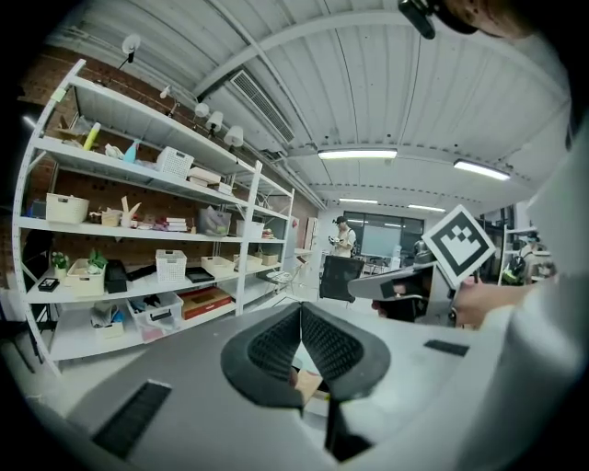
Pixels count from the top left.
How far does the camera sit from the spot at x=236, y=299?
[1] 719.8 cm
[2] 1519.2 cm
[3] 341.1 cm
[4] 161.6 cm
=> 4
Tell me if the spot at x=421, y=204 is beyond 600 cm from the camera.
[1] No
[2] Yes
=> 1
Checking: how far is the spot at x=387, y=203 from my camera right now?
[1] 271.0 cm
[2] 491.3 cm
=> 2
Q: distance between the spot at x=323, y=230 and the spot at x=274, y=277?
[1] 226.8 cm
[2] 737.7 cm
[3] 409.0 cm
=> 3
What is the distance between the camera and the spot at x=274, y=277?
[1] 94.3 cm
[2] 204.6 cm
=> 2
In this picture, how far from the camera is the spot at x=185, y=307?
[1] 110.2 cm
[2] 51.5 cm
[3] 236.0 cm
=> 1
